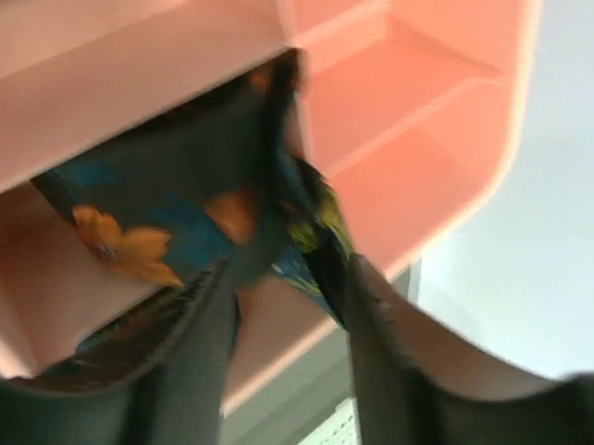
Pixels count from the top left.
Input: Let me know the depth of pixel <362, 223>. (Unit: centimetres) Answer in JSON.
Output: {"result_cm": 26.5}
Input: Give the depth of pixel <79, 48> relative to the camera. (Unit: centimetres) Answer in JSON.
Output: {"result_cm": 18.8}
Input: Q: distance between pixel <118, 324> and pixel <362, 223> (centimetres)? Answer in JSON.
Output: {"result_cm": 13.2}
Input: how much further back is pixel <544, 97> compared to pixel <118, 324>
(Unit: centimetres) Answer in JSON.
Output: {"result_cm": 14.6}
